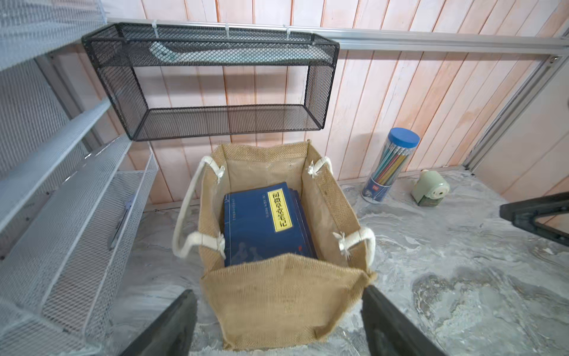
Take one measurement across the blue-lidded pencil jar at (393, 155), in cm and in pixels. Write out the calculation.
Real size ≈ 20.8 cm
Edge pixels: (368, 201), (408, 129)
Size in the image = √((408 - 368)² + (201 - 129)²) = 82 px
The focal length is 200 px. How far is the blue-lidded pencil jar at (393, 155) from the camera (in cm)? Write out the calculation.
Depth = focal length · real size / size in the image = 200 · 20.8 / 82 = 50.7 cm
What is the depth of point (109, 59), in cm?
25.0
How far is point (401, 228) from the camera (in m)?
0.529
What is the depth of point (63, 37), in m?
0.224
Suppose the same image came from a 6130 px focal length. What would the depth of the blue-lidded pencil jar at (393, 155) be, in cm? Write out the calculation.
Depth = focal length · real size / size in the image = 6130 · 20.8 / 82 = 1554.9 cm
